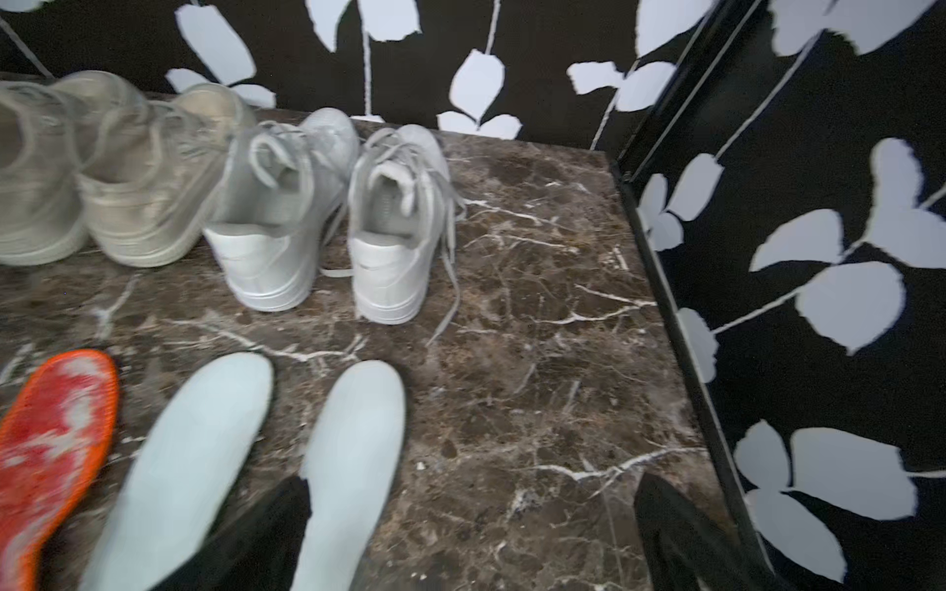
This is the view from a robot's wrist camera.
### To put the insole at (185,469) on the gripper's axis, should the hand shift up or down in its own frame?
To aim directly at the insole at (185,469), the end effector must shift, in its own frame, down.

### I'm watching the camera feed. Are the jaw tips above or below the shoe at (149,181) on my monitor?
In the picture, the jaw tips are below the shoe at (149,181).

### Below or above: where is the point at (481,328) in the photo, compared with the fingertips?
The point at (481,328) appears above the fingertips in the photo.

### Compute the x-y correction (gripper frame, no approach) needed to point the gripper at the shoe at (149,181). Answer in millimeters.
Aligning the claw with the shoe at (149,181) in the tool frame takes 309 mm to the left and 45 mm up.

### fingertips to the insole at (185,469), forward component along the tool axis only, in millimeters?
In the gripper's forward direction, the gap from the tips to the insole at (185,469) measures 120 mm.

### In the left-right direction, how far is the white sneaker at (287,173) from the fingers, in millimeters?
The side offset from the fingertips to the white sneaker at (287,173) works out to 187 mm to the left.

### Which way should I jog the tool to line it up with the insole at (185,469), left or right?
Horizontally, the insole at (185,469) is offset from the gripper to the left.

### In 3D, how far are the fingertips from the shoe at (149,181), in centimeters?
The shoe at (149,181) sits 41.2 cm from the gripper's fingertips.

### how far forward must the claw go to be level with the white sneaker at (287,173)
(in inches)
For the fingertips to be even with the white sneaker at (287,173), the arm must advance 11.5 in.

